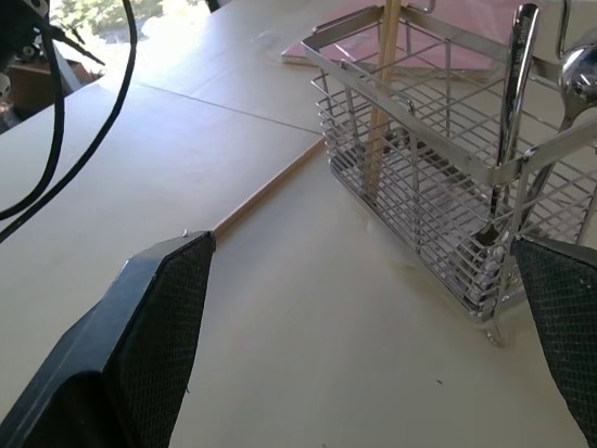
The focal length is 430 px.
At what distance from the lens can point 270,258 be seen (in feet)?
1.202

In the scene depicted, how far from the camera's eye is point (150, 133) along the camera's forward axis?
1.871ft

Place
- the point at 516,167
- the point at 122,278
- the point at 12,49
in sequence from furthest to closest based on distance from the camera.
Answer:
the point at 12,49, the point at 516,167, the point at 122,278

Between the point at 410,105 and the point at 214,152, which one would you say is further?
the point at 214,152

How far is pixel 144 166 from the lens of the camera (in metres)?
0.513

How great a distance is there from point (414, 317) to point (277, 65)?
46.0 centimetres

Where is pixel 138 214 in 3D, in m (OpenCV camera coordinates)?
(-0.168, -0.010, 0.450)

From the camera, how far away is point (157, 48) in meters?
0.801

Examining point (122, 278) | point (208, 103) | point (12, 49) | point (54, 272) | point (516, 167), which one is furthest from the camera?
point (208, 103)

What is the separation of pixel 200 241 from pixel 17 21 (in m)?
0.241

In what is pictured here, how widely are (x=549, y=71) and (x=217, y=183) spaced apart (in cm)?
32.0

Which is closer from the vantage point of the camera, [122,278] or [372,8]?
[122,278]

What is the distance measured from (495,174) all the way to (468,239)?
8.5 cm

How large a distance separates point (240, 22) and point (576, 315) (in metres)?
0.837

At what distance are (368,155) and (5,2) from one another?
26.0cm

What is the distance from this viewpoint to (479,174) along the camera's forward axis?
0.193 metres

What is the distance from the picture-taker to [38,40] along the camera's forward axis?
0.845 feet

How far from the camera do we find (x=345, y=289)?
0.326 metres

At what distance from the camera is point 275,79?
60.0 cm

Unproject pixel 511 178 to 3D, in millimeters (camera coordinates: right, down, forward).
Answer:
(96, -20, 191)

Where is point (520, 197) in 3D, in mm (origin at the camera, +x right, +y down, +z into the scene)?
(107, -13, 205)

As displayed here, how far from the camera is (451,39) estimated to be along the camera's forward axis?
0.282 metres
